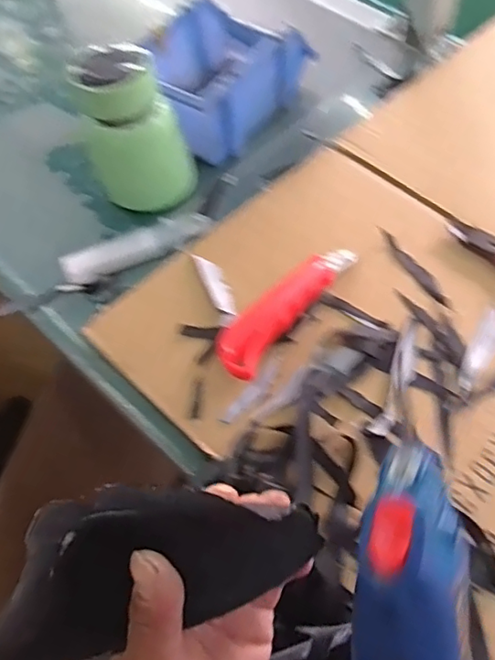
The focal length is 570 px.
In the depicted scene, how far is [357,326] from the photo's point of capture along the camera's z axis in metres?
0.44

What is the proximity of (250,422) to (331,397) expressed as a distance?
0.06m

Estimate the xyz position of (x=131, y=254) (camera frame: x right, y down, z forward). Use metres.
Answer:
(-0.099, -0.064, 0.525)

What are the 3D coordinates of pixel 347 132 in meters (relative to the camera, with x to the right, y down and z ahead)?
(0.104, -0.198, 0.587)

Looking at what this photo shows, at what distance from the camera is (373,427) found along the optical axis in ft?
1.28

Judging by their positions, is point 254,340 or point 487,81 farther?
point 487,81

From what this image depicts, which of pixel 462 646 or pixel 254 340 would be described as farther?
pixel 254 340

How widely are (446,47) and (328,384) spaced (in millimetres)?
443

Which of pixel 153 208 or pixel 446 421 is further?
pixel 153 208

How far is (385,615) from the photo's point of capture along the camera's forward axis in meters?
0.18

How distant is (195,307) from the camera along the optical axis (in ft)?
1.55

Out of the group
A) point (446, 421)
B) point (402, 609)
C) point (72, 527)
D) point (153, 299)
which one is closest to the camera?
point (402, 609)

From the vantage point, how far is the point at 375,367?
423mm

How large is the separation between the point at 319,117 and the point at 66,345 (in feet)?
1.12

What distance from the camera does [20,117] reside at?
671mm

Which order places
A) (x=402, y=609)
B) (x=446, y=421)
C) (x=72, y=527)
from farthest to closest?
(x=446, y=421)
(x=72, y=527)
(x=402, y=609)

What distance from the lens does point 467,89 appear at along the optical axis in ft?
1.93

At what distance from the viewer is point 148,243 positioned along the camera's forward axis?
20.86 inches

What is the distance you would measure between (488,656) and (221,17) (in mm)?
649

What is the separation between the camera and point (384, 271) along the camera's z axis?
1.550 feet

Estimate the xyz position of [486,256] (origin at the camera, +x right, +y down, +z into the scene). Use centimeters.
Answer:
(20.4, -6.2, 47.1)

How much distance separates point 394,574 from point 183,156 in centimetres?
45.3

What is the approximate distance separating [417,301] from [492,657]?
26.0cm
